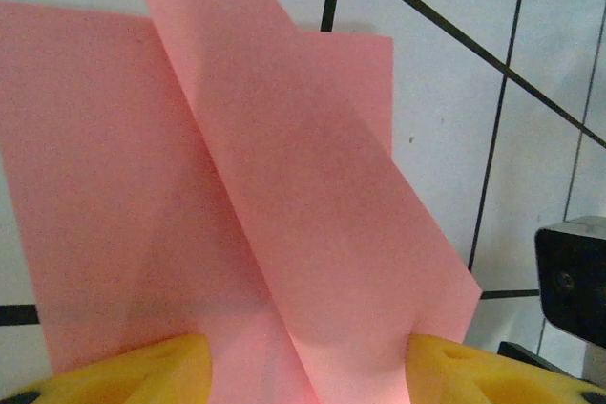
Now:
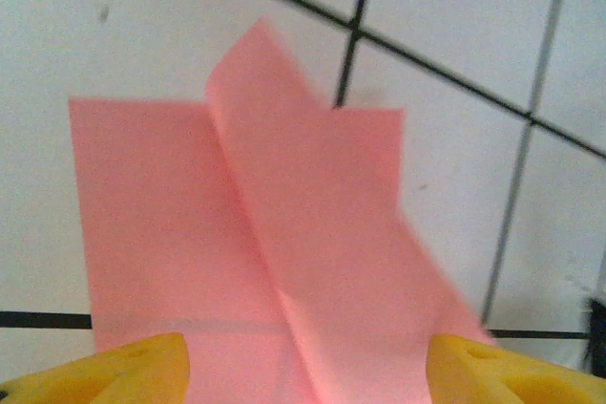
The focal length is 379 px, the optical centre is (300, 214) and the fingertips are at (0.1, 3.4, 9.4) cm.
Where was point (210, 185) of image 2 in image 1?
[170, 130]
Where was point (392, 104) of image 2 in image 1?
[381, 33]
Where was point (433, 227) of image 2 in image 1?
[422, 180]
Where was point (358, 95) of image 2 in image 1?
[345, 25]
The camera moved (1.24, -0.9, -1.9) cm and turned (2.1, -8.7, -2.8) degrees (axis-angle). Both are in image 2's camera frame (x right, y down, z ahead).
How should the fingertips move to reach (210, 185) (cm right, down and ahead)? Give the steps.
Match in image 1: (170, 130)
Lens distortion: small
Corrected for the turn = (170, 130) rotated by (-2.1, 8.7, 2.8) degrees = (236, 143)
Disparity in y = 143 - 185 = -42 px
Pixels from centre = 143 - 214 = -71 px
Depth = (focal length × move down - pixels from centre × move ahead) / disparity = (379 × (-0.9) - (-71) × (-1.9)) / (-42) = (-341.1 - 134.9) / (-42) = -476 / (-42) = 11.3 cm
Right of the camera = (x - centre x) × depth / focal length = (210 - 300) × 11.3 / 379 = -2.7 cm
Down from the camera = (y - centre y) × depth / focal length = (185 - 214) × 11.3 / 379 = -0.9 cm
From the fingertips = (right, down, depth) - fingertips = (-2.7, -0.9, 11.3) - (0.1, 3.4, 9.4) = (-2.8, -4.3, 1.9) cm
Would closing now pinch that exact spot? no
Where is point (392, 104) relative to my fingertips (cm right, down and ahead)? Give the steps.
Match in image 1: (381, 33)
Lens distortion: small
Corrected for the turn = (381, 33) rotated by (-2.1, 8.7, 2.8) degrees = (451, 47)
Disparity in x = 451 - 392 = 59 px
Pixels from centre = 451 - 300 = 151 px
Depth = (focal length × move right - pixels from centre × move ahead) / disparity = (379 × 1.24 - 151 × (-1.9)) / 59 = (469.96 - (-286.9)) / 59 = 756.86 / 59 = 12.8 cm
Right of the camera = (x - centre x) × depth / focal length = (392 - 300) × 12.8 / 379 = 3.1 cm
Down from the camera = (y - centre y) × depth / focal length = (104 - 214) × 12.8 / 379 = -3.7 cm
From the fingertips = (right, down, depth) - fingertips = (3.1, -3.7, 12.8) - (0.1, 3.4, 9.4) = (3.0, -7.1, 3.4) cm
Would closing now pinch that exact spot? no
